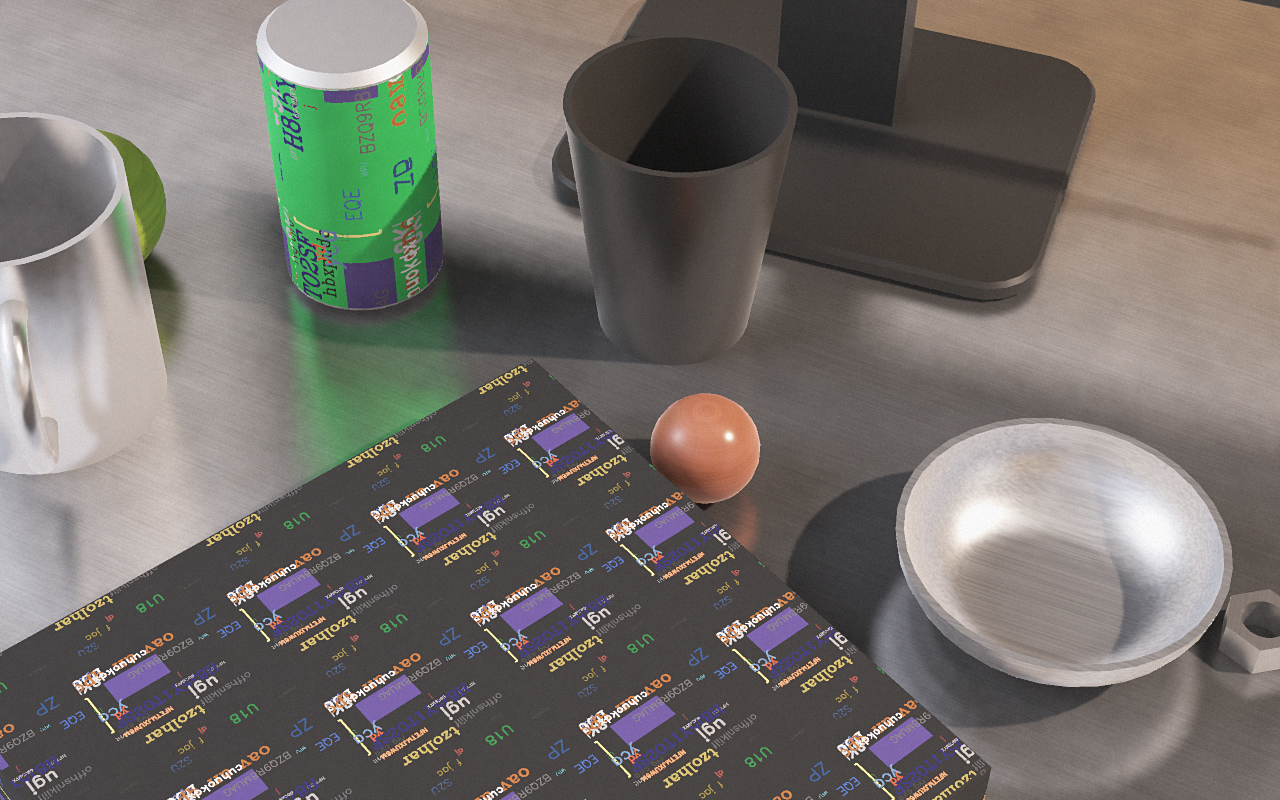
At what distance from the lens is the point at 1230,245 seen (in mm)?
930

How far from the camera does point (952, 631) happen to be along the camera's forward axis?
2.422 feet

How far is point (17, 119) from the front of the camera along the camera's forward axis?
0.81 meters

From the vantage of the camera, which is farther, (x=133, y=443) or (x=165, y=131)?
(x=165, y=131)

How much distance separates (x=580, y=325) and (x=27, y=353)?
0.23 metres

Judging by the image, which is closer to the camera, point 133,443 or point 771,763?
point 771,763

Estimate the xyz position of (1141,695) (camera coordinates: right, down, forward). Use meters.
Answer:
(0.177, 0.105, 0.760)

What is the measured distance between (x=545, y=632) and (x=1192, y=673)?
0.23m

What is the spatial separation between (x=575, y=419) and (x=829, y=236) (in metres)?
0.18

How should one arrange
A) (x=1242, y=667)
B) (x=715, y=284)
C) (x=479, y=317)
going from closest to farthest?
(x=1242, y=667)
(x=715, y=284)
(x=479, y=317)

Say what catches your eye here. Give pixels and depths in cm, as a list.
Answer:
- mug (70, 300): 77.4 cm
- can (353, 148): 82.7 cm

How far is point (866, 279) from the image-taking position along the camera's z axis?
911 mm

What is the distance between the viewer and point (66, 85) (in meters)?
1.00

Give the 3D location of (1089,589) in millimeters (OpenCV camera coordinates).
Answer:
(165, 70, 788)

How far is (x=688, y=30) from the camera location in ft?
3.34

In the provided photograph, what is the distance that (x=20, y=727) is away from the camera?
69.2 centimetres

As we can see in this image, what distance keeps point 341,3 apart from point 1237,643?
41.5cm

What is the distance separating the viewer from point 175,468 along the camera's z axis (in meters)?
0.83
